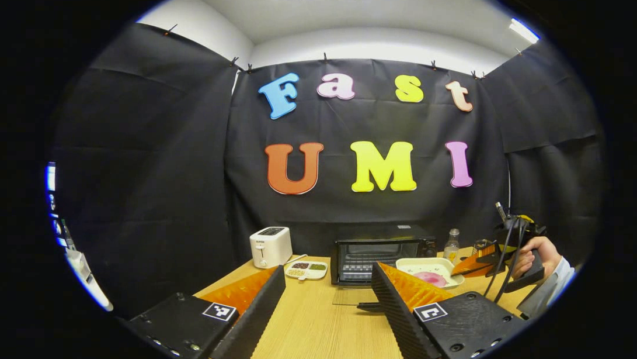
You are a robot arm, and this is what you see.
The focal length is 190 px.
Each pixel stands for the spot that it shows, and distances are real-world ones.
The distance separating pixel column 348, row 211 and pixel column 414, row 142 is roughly 0.55 m.
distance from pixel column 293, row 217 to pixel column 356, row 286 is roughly 0.51 m
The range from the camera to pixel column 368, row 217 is 0.85 m.
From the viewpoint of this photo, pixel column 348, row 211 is 0.87 m away.
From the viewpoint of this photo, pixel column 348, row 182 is 0.91 m away.
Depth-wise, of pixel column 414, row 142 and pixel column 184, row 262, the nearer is pixel column 184, row 262.
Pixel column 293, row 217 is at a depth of 0.90 m.
